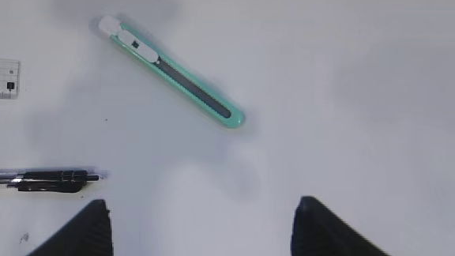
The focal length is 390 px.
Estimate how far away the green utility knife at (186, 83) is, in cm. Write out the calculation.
Actual size ≈ 12.9 cm
Edge pixels: (102, 19), (241, 124)
Size in pixels = √((241 - 102)² + (124 - 19)²) = 174 px
Depth = focal length · actual size / size in pixels = 390 · 12.9 / 174 = 28.9 cm
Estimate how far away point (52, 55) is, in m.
0.296
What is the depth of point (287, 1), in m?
0.303
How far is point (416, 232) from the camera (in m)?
0.289
